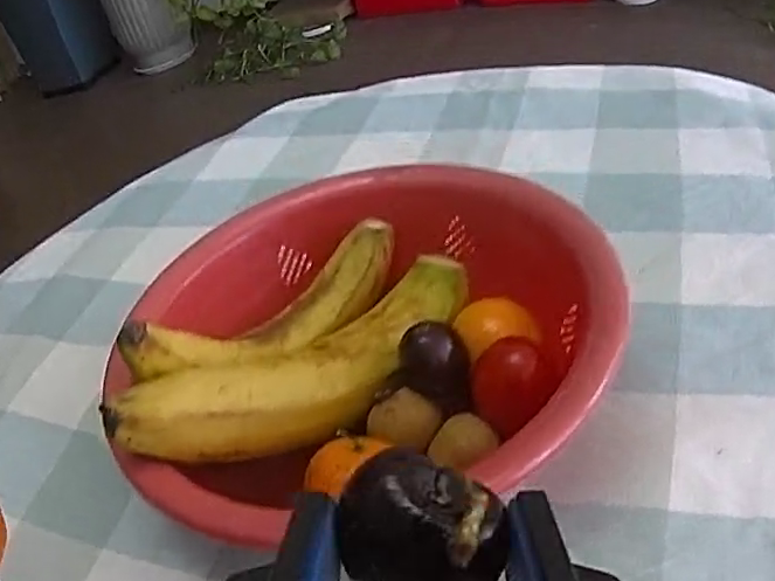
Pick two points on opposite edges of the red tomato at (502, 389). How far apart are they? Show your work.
Actual span ≈ 3.2 cm
Endpoints: (478, 414), (543, 349)
Span in pixels = √((543 - 478)² + (414 - 349)²) = 92 px
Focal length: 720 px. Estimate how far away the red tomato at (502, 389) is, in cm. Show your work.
Distance from the camera = focal length × actual span / span in pixels = 720 × 3.2 / 92 = 25.0 cm
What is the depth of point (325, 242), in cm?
33.2
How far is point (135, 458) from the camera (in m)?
0.22
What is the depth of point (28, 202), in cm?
173.9
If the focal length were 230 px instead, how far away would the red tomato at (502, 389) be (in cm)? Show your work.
Distance from the camera = focal length × actual span / span in pixels = 230 × 3.2 / 92 = 8.0 cm
